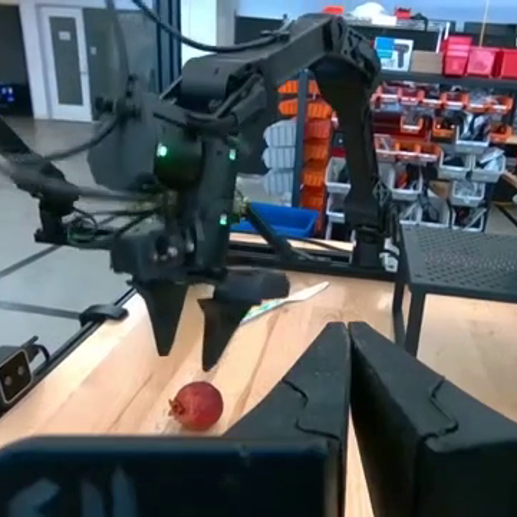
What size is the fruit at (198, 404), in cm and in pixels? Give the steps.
Real span ≈ 4.5 cm
Edges: (180, 422), (215, 388)
Span in pixels = √((215 − 180)² + (422 − 388)²) = 49 px
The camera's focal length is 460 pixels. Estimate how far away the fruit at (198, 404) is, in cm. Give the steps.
Depth = focal length × real span / span in pixels = 460 × 4.5 / 49 = 42.2 cm
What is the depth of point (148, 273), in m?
0.371
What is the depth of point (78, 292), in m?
2.515
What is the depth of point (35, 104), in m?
5.190
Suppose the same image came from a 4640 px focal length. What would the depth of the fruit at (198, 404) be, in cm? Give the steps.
Depth = focal length × real span / span in pixels = 4640 × 4.5 / 49 = 426.1 cm
